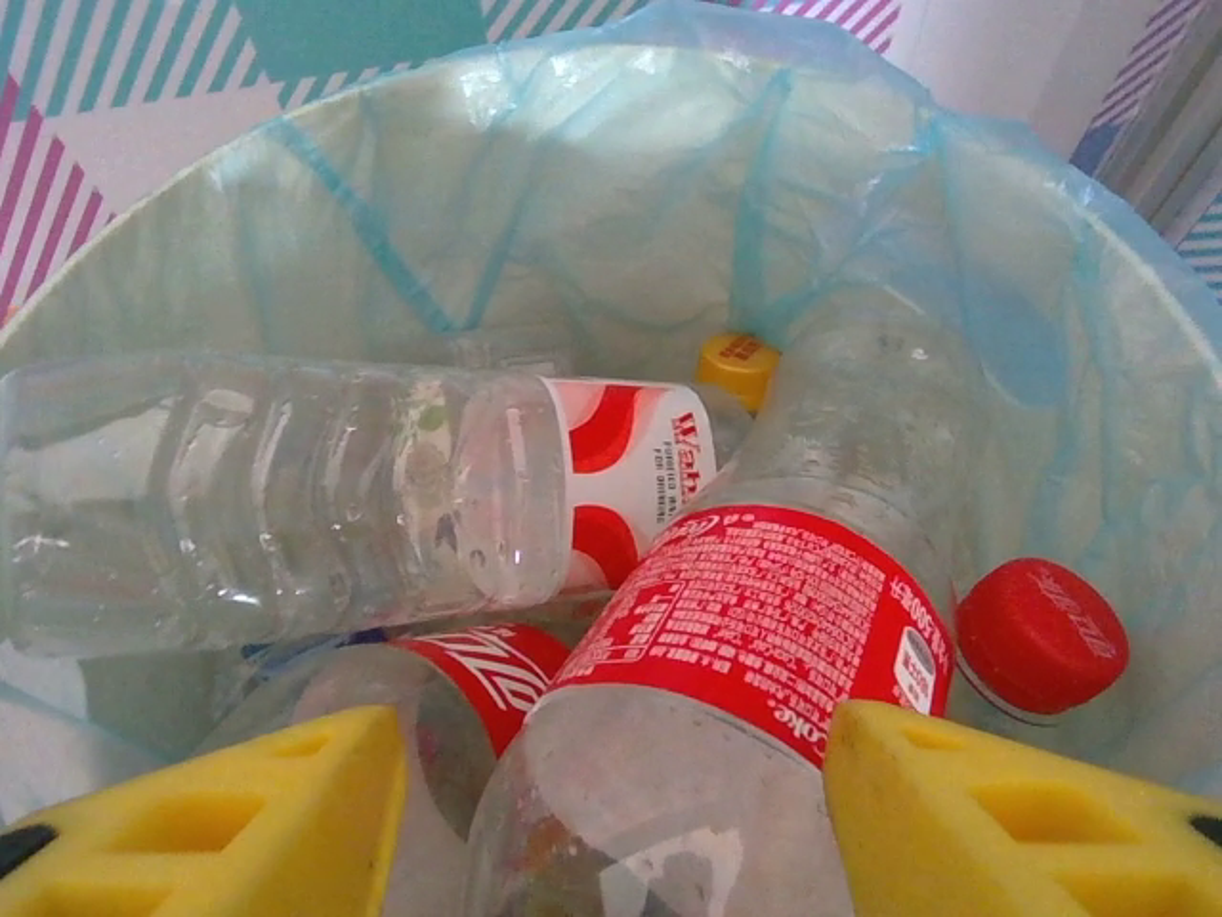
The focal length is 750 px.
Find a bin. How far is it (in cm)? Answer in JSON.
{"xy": [573, 172], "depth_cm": 23.8}
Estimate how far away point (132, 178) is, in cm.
31.5
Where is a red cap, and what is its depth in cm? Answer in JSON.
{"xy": [1041, 635], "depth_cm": 14.5}
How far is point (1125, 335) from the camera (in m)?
0.155
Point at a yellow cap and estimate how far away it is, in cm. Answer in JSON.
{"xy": [736, 363], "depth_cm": 27.0}
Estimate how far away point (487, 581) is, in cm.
17.2
